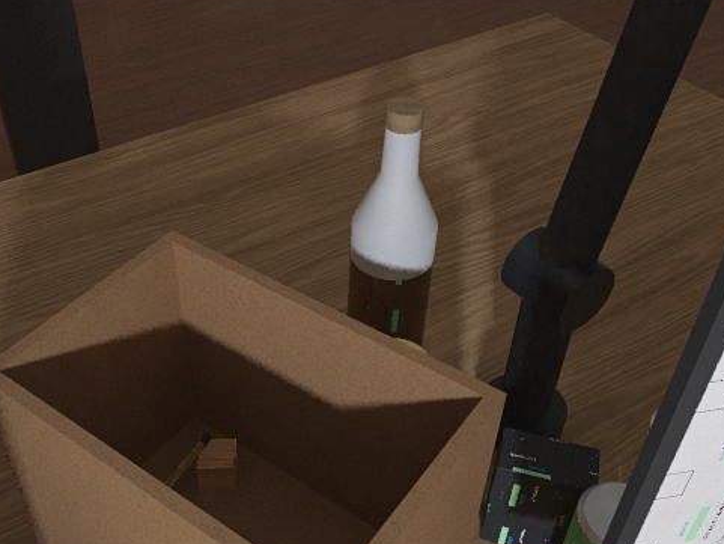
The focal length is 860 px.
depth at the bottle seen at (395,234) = 741 millimeters.
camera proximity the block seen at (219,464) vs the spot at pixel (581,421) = The block seen at (219,464).
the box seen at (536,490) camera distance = 686 millimeters.
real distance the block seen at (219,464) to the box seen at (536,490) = 266 millimeters.
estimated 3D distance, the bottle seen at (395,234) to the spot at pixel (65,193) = 560 millimeters.
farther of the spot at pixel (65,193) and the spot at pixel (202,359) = The spot at pixel (65,193).
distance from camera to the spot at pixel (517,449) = 695 millimeters.
